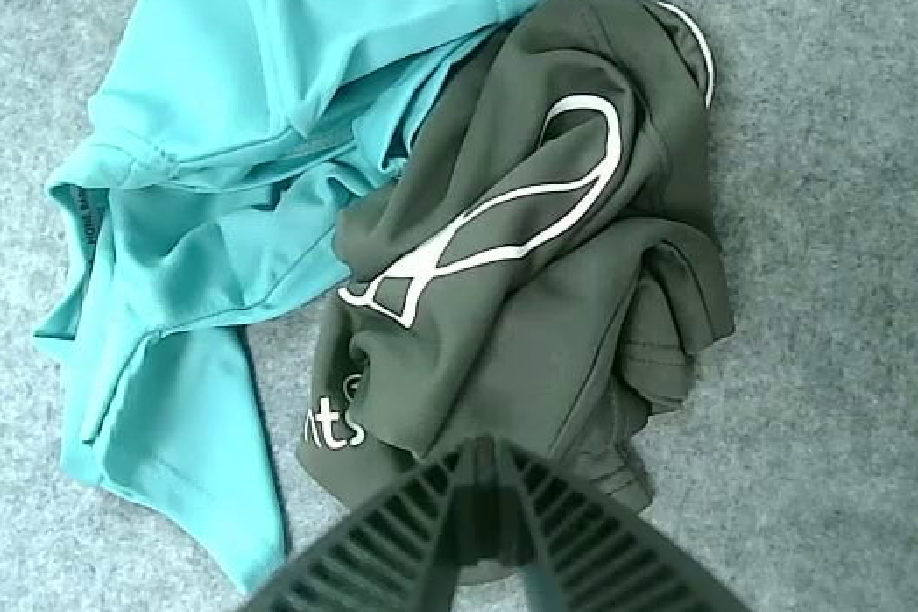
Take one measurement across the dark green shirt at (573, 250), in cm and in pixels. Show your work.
Real size ≈ 11.5 cm
Endpoints: (335, 245), (718, 254)
Size in the image = √((718 − 335)² + (254 − 245)²) = 383 px
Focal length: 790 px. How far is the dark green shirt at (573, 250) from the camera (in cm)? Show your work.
Depth = focal length × real size ÷ size in the image = 790 × 11.5 ÷ 383 = 23.7 cm
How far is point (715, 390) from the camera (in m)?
0.264
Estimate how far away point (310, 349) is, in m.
0.263
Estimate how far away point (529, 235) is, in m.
0.222
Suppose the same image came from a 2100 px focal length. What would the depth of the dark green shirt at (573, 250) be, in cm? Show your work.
Depth = focal length × real size ÷ size in the image = 2100 × 11.5 ÷ 383 = 63.1 cm
